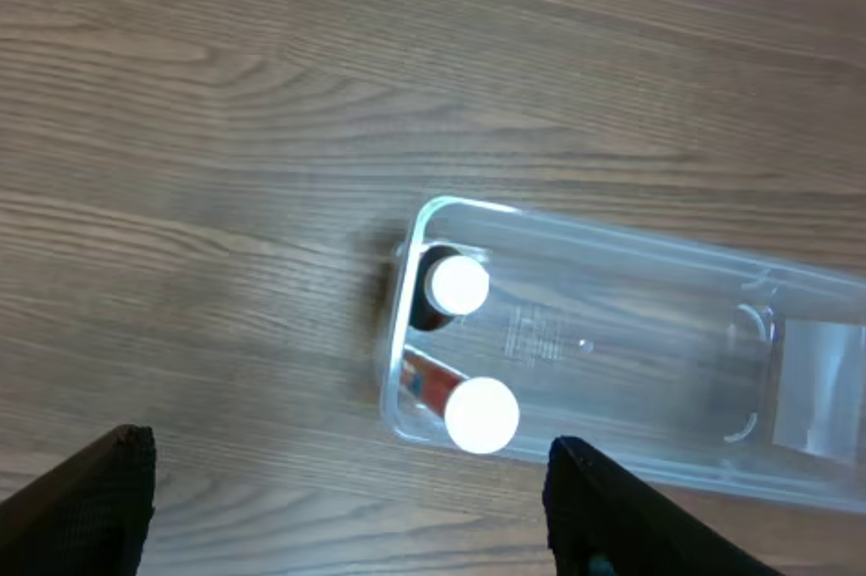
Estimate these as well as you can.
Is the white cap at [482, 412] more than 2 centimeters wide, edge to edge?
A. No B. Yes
B
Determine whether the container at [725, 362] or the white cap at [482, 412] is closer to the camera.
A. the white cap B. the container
A
